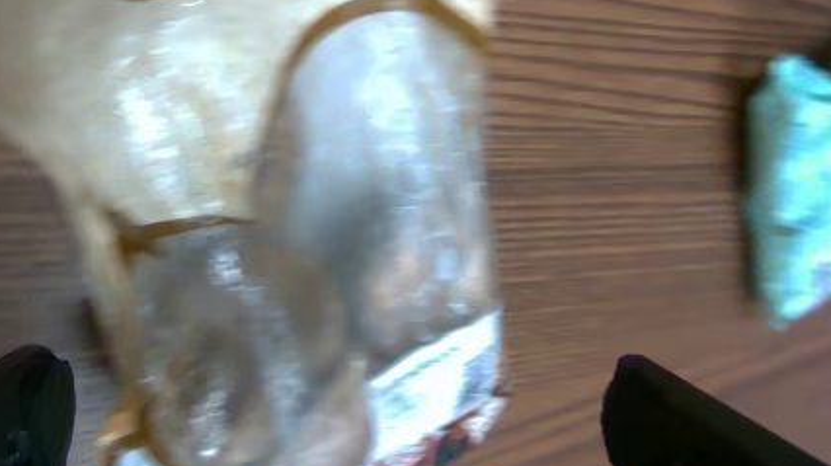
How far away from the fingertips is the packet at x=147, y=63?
The packet at x=147, y=63 sits 0.08 meters from the gripper's fingertips.
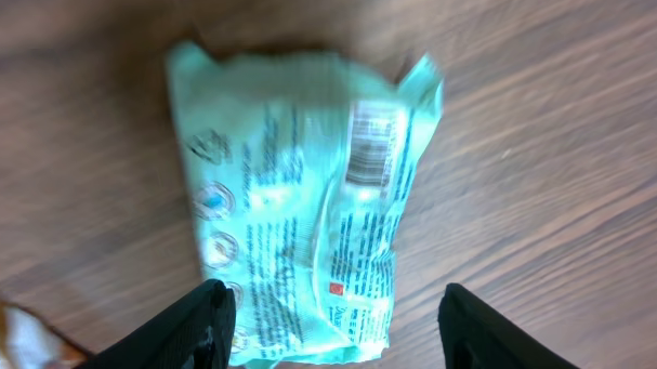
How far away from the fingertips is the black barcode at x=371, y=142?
The black barcode at x=371, y=142 sits 0.05 meters from the gripper's fingertips.
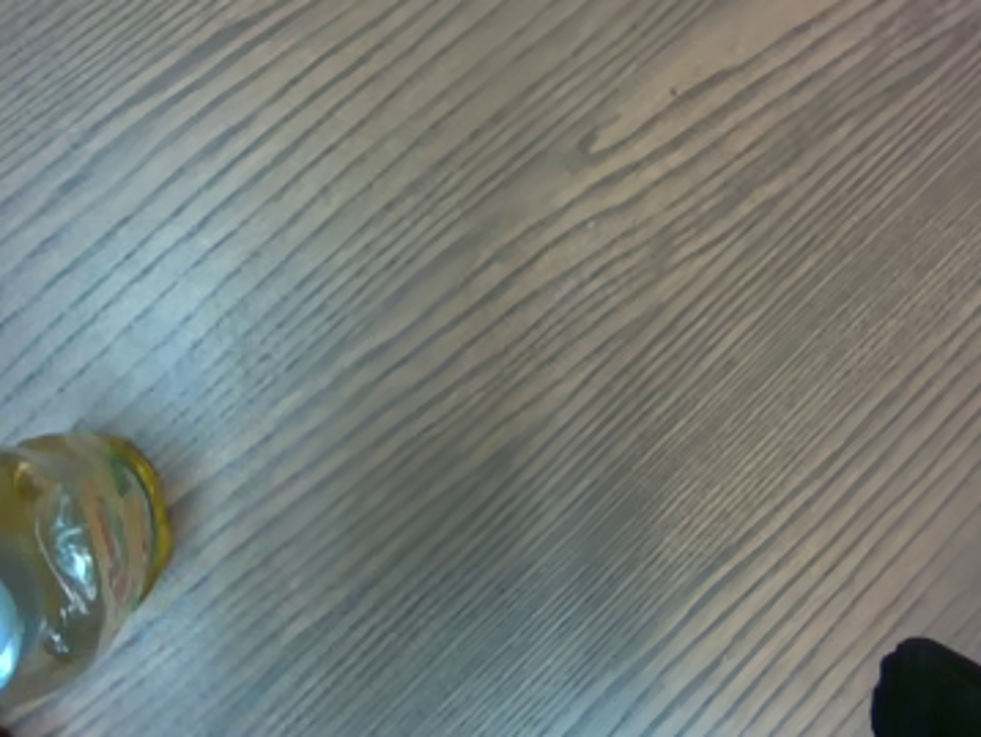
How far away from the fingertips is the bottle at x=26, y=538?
The bottle at x=26, y=538 sits 0.13 meters from the gripper's fingertips.
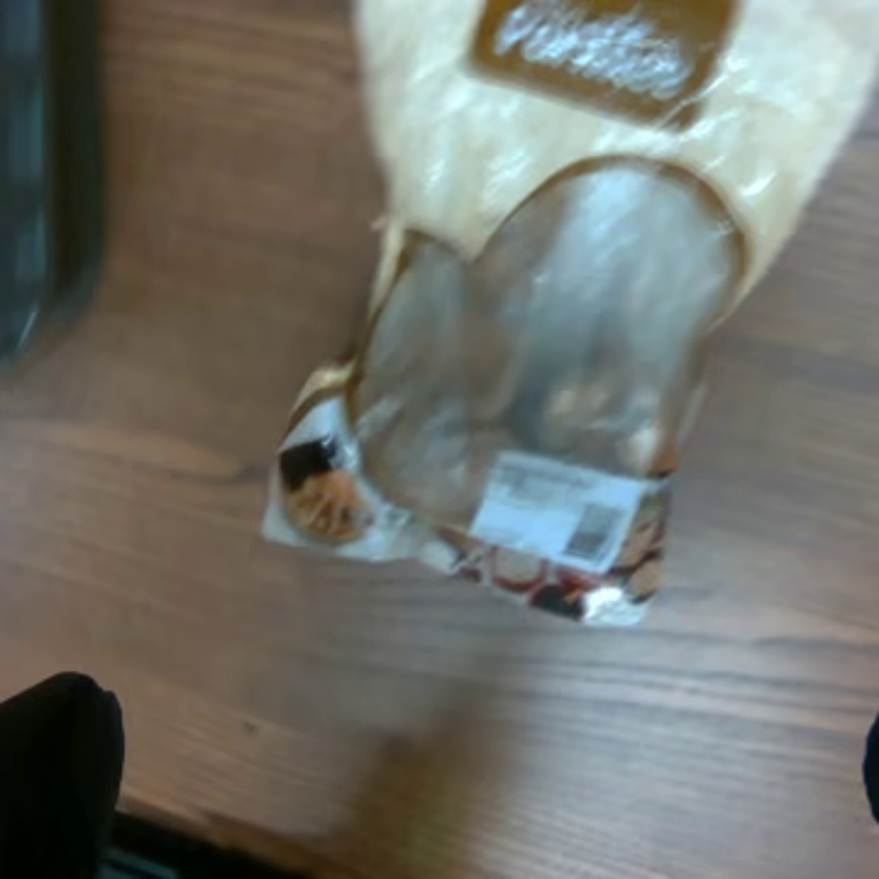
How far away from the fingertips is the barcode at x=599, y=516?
The barcode at x=599, y=516 sits 0.17 meters from the gripper's fingertips.
